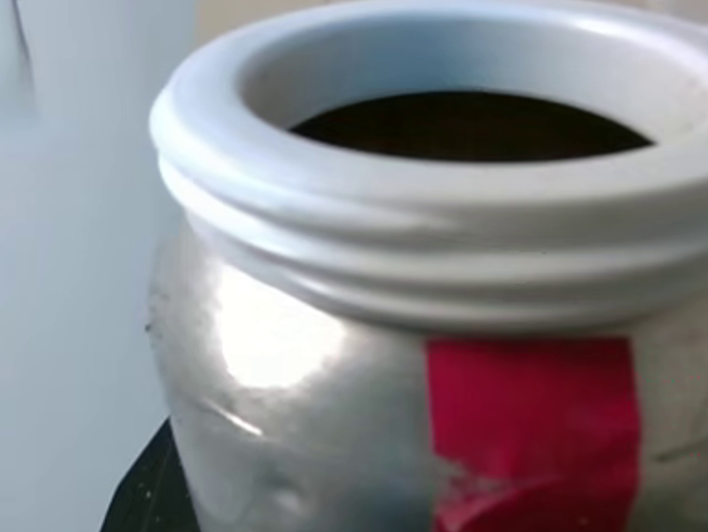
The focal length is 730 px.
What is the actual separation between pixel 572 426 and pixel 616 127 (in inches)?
1.55

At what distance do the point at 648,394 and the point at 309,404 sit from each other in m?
0.027

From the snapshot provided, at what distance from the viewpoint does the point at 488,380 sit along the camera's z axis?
0.181 feet

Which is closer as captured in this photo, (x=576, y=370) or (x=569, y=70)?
(x=576, y=370)

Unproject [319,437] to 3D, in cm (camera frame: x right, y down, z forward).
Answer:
(-0.3, 1.4, 5.7)

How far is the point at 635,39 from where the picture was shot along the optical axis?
0.075 m

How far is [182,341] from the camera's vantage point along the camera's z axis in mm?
65

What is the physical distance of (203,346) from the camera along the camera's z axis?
63 mm

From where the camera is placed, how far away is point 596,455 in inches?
2.17

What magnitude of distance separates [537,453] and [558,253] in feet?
0.052

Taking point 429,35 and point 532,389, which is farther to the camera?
point 429,35

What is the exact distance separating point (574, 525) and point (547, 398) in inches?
0.45

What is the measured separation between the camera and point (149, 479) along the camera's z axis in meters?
0.086

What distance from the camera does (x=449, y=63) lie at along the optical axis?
84 millimetres

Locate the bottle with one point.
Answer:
[479,306]

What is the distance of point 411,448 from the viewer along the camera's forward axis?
56mm

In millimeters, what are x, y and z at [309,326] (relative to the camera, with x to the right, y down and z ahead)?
(-3, 5, 58)
